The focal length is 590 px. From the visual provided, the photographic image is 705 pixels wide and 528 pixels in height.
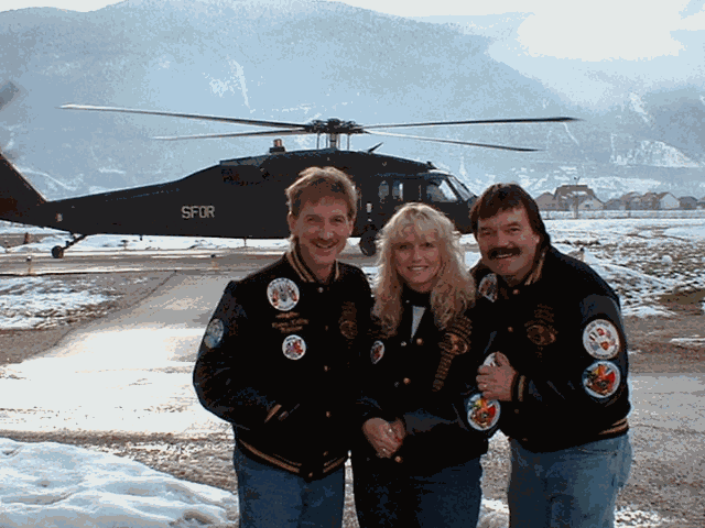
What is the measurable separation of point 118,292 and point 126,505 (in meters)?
9.47

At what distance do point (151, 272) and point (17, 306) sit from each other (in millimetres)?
3845

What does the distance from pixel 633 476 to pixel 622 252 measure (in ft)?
49.6

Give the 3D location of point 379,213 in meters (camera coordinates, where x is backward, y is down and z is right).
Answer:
(-15.48, -1.32, 0.71)

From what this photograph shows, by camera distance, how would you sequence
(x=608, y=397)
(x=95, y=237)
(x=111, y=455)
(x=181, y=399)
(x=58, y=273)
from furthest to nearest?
(x=95, y=237) → (x=58, y=273) → (x=181, y=399) → (x=111, y=455) → (x=608, y=397)

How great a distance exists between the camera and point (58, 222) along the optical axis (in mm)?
16719

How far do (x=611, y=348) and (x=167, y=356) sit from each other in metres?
6.22

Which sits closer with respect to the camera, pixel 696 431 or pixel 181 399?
pixel 696 431

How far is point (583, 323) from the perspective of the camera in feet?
6.53

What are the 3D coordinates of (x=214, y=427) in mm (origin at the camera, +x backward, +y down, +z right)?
(-4805, 1341, -1133)

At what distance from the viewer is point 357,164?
15.2m

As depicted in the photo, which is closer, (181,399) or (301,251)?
(301,251)

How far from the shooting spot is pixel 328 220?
2.17m

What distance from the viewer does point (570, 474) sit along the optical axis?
6.63ft

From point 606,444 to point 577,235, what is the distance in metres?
25.0

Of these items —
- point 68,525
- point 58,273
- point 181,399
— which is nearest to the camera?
point 68,525

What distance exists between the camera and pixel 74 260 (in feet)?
59.8

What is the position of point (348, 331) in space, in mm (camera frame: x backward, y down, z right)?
(-2152, 249, -14)

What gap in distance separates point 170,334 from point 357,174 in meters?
8.05

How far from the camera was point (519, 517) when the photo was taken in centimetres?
219

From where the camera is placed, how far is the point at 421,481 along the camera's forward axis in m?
2.07

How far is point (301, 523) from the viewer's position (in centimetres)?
209
